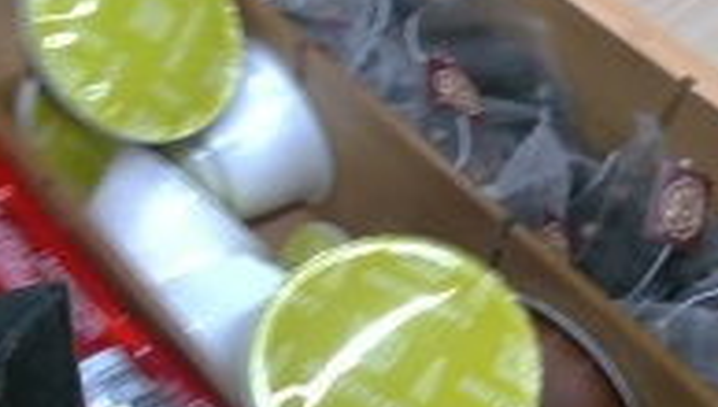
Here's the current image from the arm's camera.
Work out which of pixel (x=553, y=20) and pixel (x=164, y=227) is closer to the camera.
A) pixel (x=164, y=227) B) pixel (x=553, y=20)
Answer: A)
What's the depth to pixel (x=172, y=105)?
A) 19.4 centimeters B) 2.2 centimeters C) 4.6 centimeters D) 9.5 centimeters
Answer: A)
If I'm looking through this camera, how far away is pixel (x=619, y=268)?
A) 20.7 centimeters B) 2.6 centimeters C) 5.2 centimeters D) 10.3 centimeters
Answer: A)
